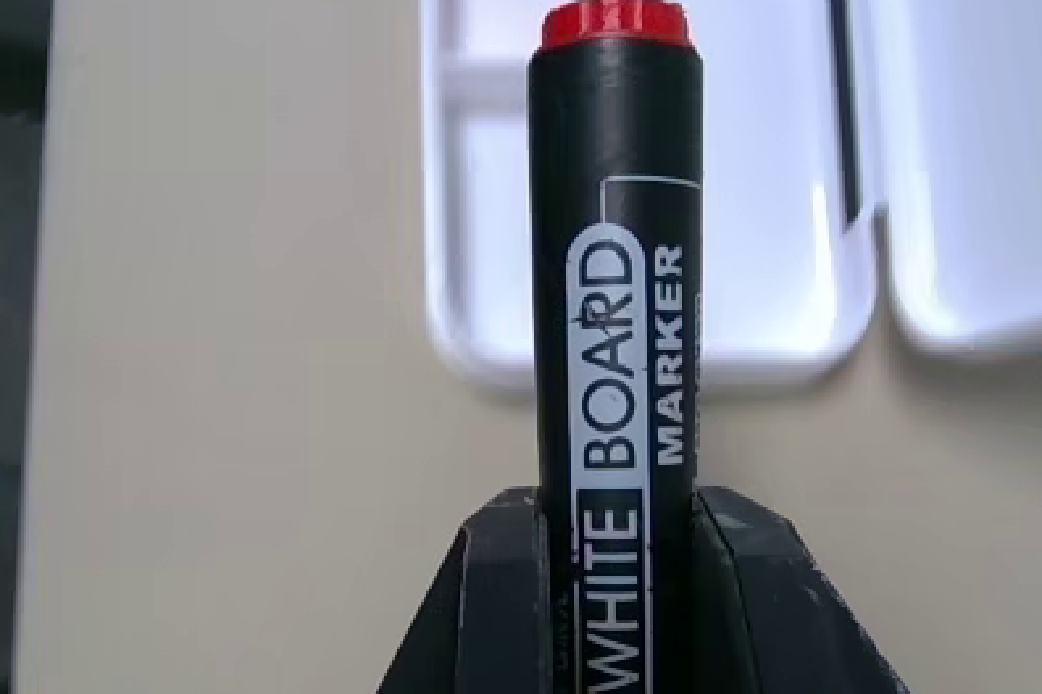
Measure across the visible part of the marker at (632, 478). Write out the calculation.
Actual size ≈ 1.5 cm
Edge pixels: (542, 479), (692, 478)
Apparent size = √((692 − 542)² + (479 − 478)²) = 150 px
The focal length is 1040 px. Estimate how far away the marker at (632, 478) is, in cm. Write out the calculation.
Depth = focal length × actual size ÷ apparent size = 1040 × 1.5 ÷ 150 = 10.4 cm
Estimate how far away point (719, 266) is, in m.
0.215
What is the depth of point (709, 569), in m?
0.100
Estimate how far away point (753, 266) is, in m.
0.215
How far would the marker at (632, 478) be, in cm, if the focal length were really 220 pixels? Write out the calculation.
Depth = focal length × actual size ÷ apparent size = 220 × 1.5 ÷ 150 = 2.2 cm
